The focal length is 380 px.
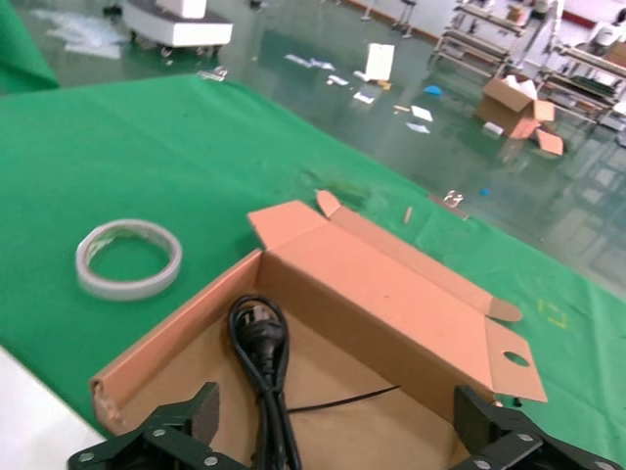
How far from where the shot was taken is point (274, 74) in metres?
3.243

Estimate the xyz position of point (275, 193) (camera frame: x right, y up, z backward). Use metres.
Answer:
(-0.055, 0.061, -0.529)

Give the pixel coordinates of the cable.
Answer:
(257,345)

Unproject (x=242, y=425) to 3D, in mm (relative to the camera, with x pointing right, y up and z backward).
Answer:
(-54, -138, -280)

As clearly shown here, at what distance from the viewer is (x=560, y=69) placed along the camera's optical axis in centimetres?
554.1

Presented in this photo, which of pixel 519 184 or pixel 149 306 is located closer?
pixel 149 306

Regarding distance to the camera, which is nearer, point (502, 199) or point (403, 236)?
point (403, 236)

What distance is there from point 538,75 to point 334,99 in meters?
3.953

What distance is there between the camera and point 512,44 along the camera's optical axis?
17.430 ft

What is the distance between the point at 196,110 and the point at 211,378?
49.0 cm

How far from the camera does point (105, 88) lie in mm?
608

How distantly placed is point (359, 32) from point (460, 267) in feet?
18.363

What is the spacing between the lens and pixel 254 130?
65.2 centimetres

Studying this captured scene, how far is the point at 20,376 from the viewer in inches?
10.16

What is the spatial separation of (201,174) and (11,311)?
272 millimetres

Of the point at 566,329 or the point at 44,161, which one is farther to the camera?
the point at 566,329

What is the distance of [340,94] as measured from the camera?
338.3 cm

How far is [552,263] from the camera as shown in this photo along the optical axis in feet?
2.031
